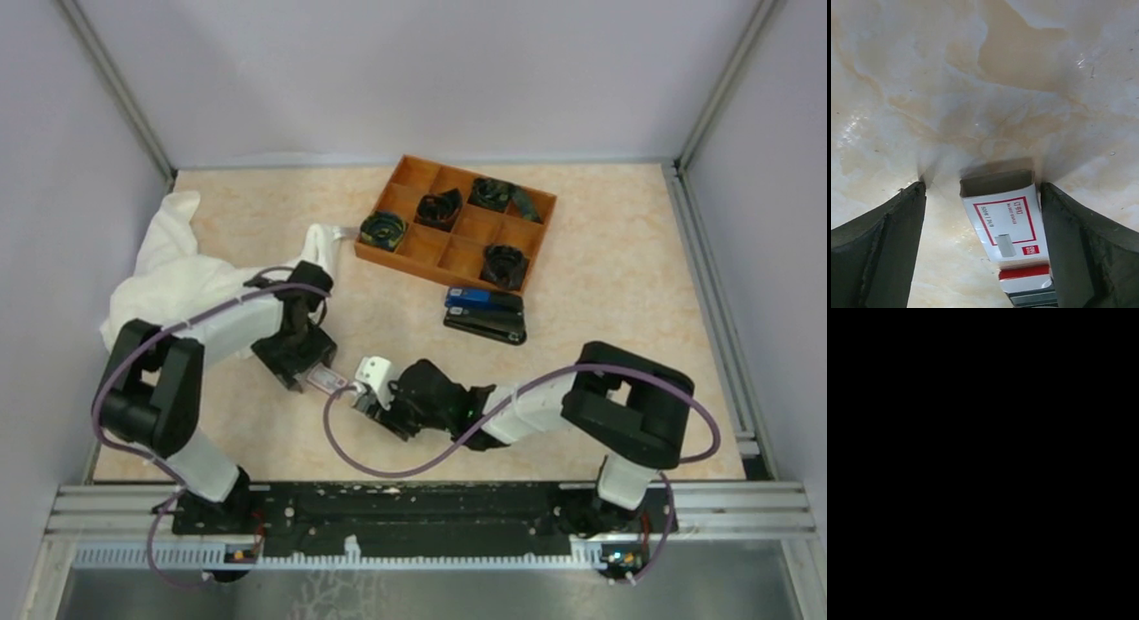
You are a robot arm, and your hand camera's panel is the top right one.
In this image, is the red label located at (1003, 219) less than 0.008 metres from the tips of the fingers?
no
